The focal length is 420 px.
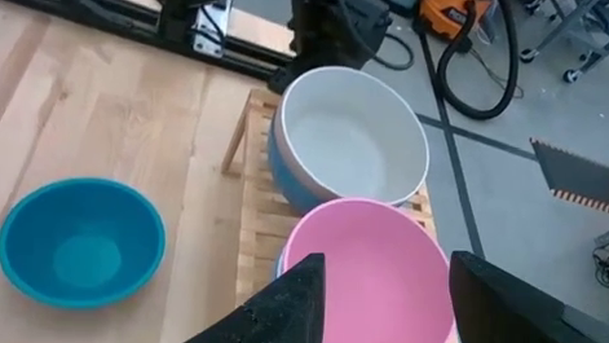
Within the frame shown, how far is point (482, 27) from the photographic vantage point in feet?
10.606

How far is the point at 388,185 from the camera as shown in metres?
0.466

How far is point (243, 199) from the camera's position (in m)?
0.448

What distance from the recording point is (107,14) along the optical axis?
723 millimetres

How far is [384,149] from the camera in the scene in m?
0.493

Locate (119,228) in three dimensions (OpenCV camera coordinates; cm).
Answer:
(-22.7, 7.1, 53.5)

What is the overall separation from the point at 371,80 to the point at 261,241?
220mm

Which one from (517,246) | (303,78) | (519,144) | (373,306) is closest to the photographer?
(373,306)

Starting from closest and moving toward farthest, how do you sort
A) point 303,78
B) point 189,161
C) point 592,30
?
point 303,78 < point 189,161 < point 592,30

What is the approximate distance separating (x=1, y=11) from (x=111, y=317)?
1.644ft

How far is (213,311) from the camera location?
536 millimetres

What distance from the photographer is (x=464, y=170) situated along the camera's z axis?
2308 millimetres

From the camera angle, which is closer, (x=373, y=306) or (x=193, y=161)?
(x=373, y=306)

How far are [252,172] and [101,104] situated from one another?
31.4 centimetres

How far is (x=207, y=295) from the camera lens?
544mm

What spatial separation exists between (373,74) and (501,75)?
4.129ft

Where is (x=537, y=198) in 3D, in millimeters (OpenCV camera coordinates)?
(1434, 165, 2430)

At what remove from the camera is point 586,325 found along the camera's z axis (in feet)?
0.198

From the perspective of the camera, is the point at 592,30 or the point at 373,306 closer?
the point at 373,306

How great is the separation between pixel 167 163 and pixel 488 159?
2250 millimetres

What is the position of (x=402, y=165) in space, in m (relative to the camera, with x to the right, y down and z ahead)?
(0.112, -0.007, 0.468)

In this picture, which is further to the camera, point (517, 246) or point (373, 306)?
point (517, 246)

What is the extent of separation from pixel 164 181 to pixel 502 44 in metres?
3.472
